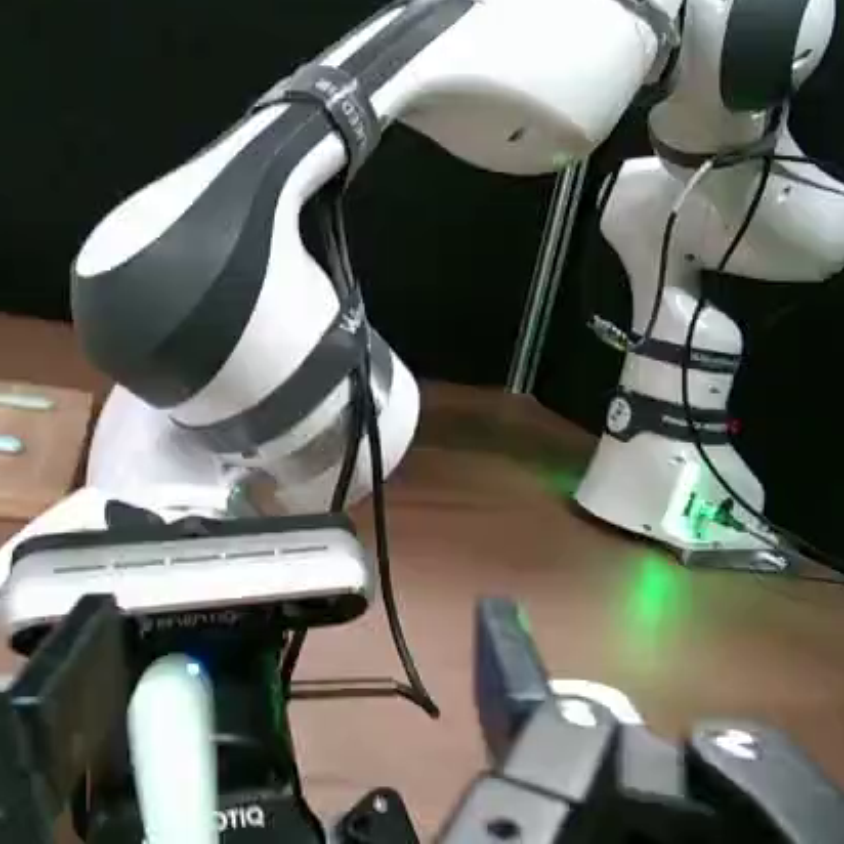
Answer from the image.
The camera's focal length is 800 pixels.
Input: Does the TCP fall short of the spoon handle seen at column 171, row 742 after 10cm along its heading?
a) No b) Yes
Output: a
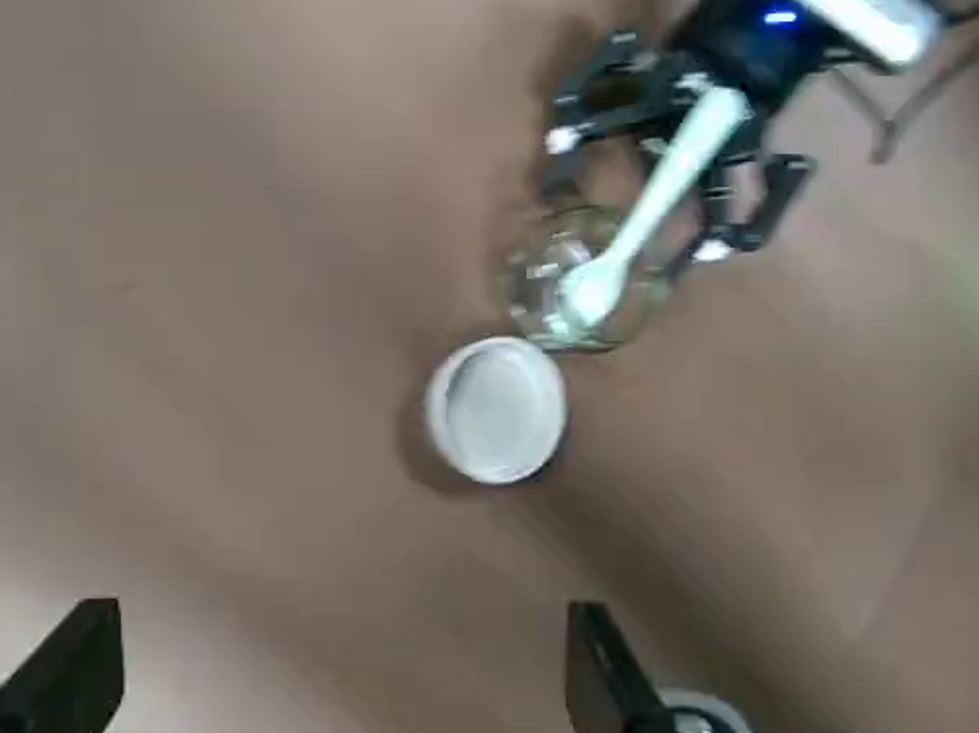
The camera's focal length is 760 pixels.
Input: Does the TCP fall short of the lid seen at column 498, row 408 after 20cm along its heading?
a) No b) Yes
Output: b
